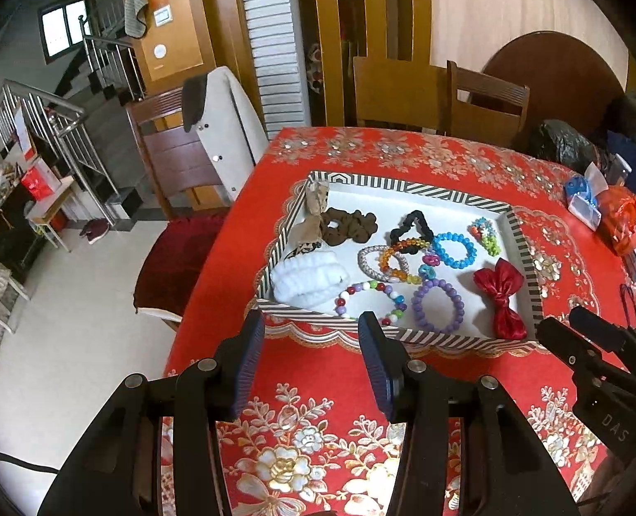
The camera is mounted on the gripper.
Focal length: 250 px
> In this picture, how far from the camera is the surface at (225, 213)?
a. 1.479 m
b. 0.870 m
b. 0.870 m
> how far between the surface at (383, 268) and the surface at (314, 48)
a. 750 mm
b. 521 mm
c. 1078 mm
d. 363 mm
c. 1078 mm
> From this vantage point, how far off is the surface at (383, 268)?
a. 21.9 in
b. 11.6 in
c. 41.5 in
b. 11.6 in
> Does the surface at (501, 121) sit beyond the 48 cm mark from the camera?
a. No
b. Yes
b. Yes
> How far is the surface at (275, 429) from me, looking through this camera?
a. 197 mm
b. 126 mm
a. 197 mm
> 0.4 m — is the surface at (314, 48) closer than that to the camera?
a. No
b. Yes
a. No
